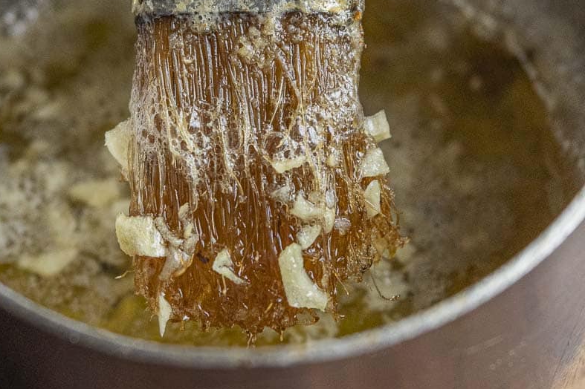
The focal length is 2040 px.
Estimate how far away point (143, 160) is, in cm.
23.9
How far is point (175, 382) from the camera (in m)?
0.20
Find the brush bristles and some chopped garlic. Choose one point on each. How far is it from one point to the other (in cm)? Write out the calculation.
Brush bristles: at (253, 168), depth ≈ 23.7 cm
Chopped garlic: at (299, 281), depth ≈ 23.3 cm
Difference across the image ≈ 1.4 cm
Depth difference = 23.7 - 23.3 = 0.4 cm
Distance = sqrt(difference across the image^2 + depth difference^2) = sqrt(1.4^2 + 0.4^2) = 1.5 cm
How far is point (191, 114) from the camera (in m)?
0.24
